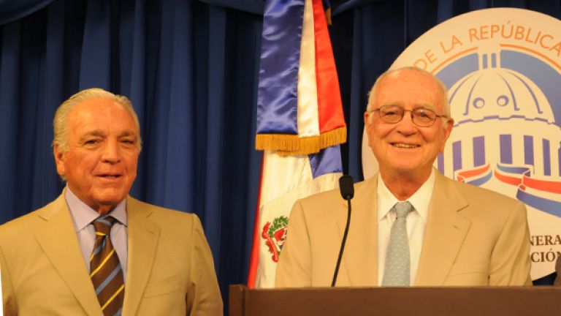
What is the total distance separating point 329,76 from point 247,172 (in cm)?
70

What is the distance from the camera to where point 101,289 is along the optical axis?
225 centimetres

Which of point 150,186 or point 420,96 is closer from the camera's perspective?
point 420,96

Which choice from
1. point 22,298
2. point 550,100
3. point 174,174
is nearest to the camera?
point 22,298

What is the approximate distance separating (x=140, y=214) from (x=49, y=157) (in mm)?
1582

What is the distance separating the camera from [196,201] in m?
3.68

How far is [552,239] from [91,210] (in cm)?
176

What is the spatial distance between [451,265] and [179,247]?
0.88m

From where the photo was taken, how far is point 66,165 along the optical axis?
2.43 meters

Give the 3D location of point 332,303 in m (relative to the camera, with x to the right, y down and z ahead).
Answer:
(0.09, 0.25, 1.30)

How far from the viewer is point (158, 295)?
2.33m

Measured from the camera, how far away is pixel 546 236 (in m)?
2.94

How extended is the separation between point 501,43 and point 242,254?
154cm

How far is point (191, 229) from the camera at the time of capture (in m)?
2.54

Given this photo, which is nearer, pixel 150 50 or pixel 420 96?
pixel 420 96

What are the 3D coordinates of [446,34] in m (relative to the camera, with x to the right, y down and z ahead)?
(0.71, -0.52, 3.19)

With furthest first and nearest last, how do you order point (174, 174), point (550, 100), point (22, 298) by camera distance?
1. point (174, 174)
2. point (550, 100)
3. point (22, 298)

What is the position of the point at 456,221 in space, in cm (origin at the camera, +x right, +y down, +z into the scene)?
(53, 19, 226)

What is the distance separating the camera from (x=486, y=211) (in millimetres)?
2281

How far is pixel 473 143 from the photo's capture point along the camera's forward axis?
121 inches

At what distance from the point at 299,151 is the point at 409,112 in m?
0.91

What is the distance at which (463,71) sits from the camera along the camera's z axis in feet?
10.3

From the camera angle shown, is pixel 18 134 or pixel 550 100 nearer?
pixel 550 100
